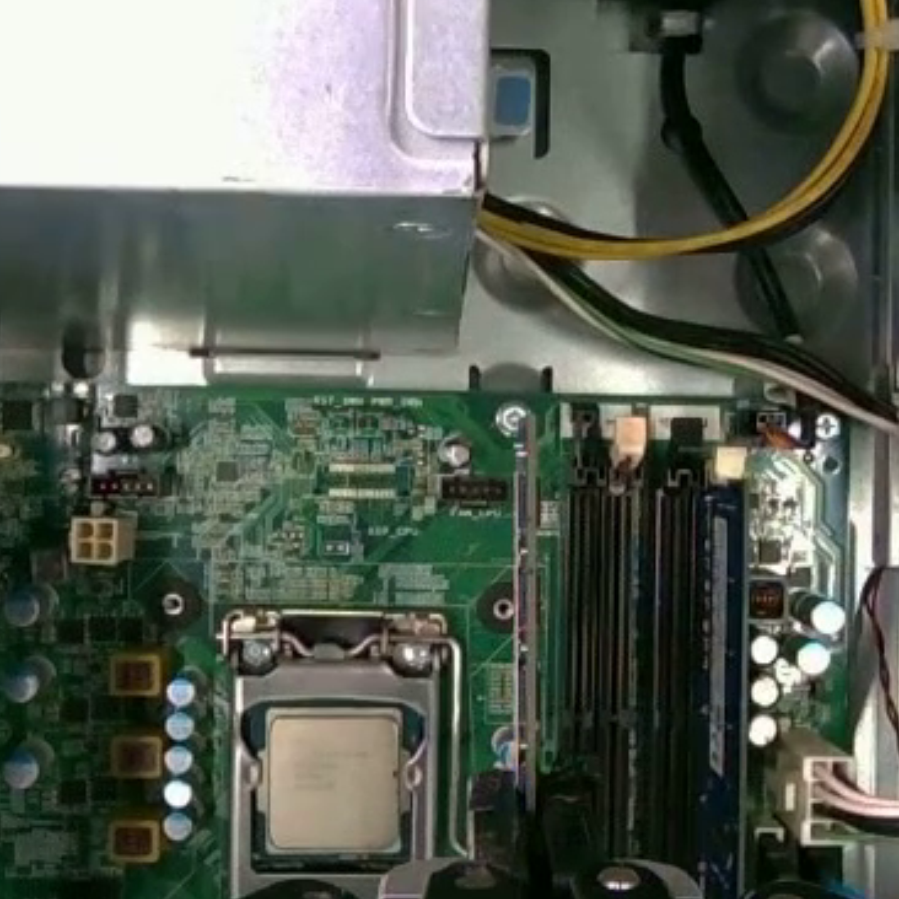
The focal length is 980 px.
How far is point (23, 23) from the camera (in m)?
0.08
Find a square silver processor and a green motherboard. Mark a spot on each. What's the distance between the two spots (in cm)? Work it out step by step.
Square silver processor: at (332, 762), depth: about 21.7 cm
Green motherboard: at (168, 625), depth: about 22.2 cm
Offset in the image plane: about 4.8 cm
Depth offset = 22.2 - 21.7 = 0.5 cm
Distance = sqrt(offset in the image plane^2 + depth offset^2) = sqrt(4.8^2 + 0.5^2) = 4.8 cm
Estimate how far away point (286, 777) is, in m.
0.22
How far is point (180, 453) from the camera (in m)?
0.22
